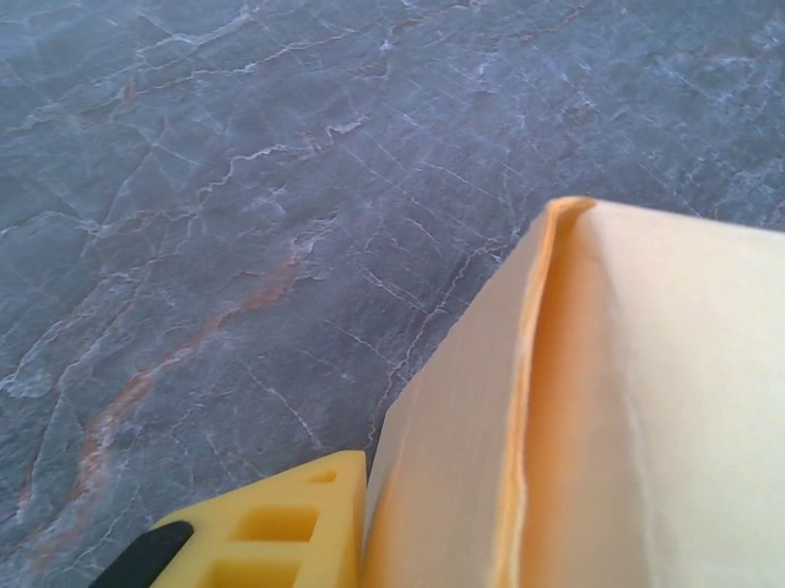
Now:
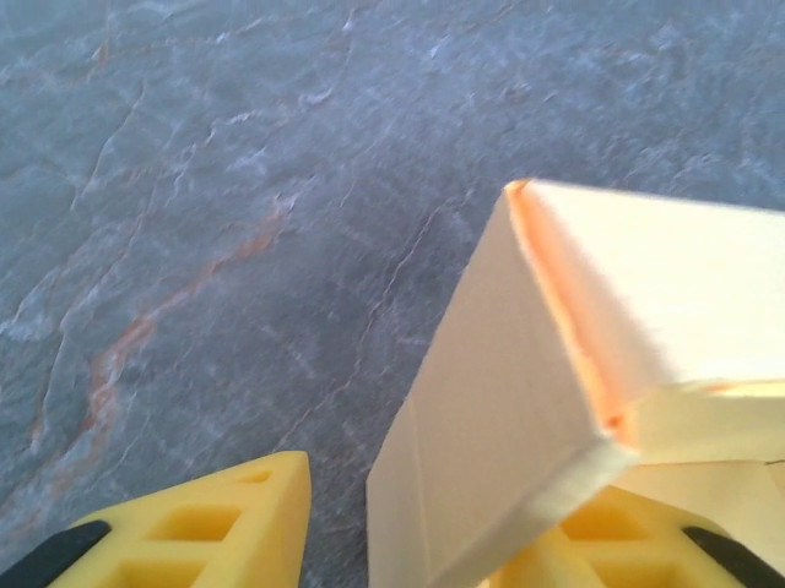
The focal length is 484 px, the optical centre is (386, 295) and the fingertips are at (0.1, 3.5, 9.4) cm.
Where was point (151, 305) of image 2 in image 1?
[152, 361]
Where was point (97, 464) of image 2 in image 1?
[80, 539]
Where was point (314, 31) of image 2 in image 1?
[348, 54]
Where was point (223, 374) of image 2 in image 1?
[221, 441]
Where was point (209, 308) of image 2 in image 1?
[212, 365]
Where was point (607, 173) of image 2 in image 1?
[689, 203]
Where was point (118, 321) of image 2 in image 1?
[116, 379]
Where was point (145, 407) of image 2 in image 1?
[135, 476]
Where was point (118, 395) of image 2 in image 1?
[109, 461]
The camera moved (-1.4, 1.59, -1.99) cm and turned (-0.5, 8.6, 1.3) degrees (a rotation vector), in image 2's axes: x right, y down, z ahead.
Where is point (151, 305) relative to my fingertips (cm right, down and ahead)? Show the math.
In image 1: (152, 361)
Lens distortion: small
With the camera's turn undone = (152, 361) rotated by (0.5, -8.6, -1.3) degrees = (57, 369)
Disparity in x = 57 − 151 = -94 px
Pixels from centre = 57 − 386 = -329 px
Depth = (focal length × move right − pixels from centre × move ahead) ÷ disparity = (484 × (-1.4) − (-329) × (-1.99)) ÷ (-94) = (-677.6 − 654.71) ÷ (-94) = -1332.31 ÷ (-94) = 14.2 cm
Right of the camera = (x − centre x) × depth ÷ focal length = (151 − 386) × 14.2 ÷ 484 = -6.9 cm
Down from the camera = (y − centre y) × depth ÷ focal length = (305 − 295) × 14.2 ÷ 484 = 0.3 cm
From the fingertips = (right, down, depth) − fingertips = (-6.9, 0.3, 14.2) − (0.1, 3.5, 9.4) = (-7.0, -3.2, 4.8) cm
Between the fingers? no
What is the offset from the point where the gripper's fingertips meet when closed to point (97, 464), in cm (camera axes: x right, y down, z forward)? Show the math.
In image 1: (80, 539)
Lens distortion: small
With the camera's turn undone = (80, 539) rotated by (0.5, -8.6, -1.3) degrees = (-25, 570)
Disparity in x = -25 − 97 = -122 px
Pixels from centre = -25 − 386 = -411 px
Depth = (focal length × move right − pixels from centre × move ahead) ÷ disparity = (484 × (-1.4) − (-411) × (-1.99)) ÷ (-122) = (-677.6 − 817.89) ÷ (-122) = -1495.49 ÷ (-122) = 12.3 cm
Right of the camera = (x − centre x) × depth ÷ focal length = (97 − 386) × 12.3 ÷ 484 = -7.3 cm
Down from the camera = (y − centre y) × depth ÷ focal length = (464 − 295) × 12.3 ÷ 484 = 4.3 cm
From the fingertips = (right, down, depth) − fingertips = (-7.3, 4.3, 12.3) − (0.1, 3.5, 9.4) = (-7.4, 0.8, 2.9) cm
Between the fingers? no
